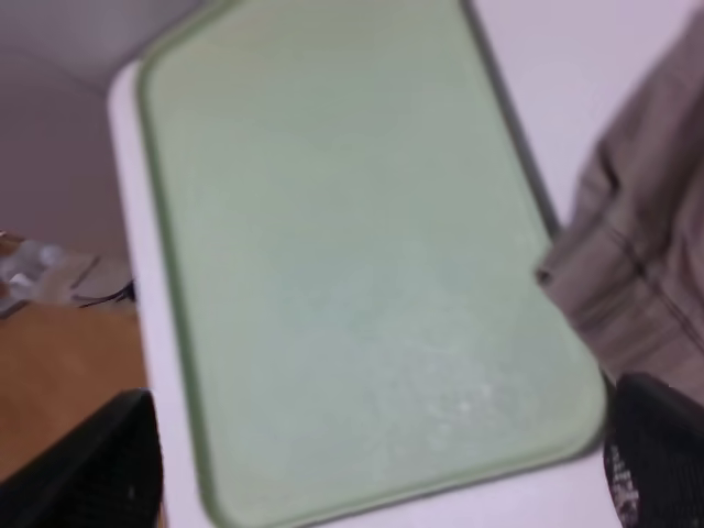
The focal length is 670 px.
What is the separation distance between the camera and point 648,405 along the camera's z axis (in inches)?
3.81

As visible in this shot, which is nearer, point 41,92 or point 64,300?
point 41,92

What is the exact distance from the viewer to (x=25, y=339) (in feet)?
5.884

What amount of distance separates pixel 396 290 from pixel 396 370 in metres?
0.046

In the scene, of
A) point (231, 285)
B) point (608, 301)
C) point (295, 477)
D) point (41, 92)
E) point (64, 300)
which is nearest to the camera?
point (608, 301)

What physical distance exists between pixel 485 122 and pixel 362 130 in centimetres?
8.2

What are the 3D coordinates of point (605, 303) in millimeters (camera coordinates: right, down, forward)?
(117, 19, 311)

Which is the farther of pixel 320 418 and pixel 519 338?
pixel 320 418

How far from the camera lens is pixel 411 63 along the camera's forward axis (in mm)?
424

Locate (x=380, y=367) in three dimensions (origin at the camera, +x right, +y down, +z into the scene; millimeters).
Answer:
(16, 63, 392)

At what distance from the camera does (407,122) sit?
1.368 ft

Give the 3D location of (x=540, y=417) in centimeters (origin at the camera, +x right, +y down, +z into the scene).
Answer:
(9.6, 7.9, 34.2)

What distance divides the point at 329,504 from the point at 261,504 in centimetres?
4.8

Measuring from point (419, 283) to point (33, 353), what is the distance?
164.2cm

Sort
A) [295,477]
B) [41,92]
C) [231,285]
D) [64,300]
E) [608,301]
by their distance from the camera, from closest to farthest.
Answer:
[608,301] < [295,477] < [231,285] < [41,92] < [64,300]

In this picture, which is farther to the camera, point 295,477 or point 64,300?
point 64,300

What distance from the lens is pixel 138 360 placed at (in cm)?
155.7

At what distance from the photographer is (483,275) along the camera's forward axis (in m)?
0.372

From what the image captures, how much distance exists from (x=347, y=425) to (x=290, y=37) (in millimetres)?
272

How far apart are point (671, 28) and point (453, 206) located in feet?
0.475

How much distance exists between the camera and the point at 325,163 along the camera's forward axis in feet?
1.449

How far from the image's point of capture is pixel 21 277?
1.500 m

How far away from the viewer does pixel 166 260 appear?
0.495 metres
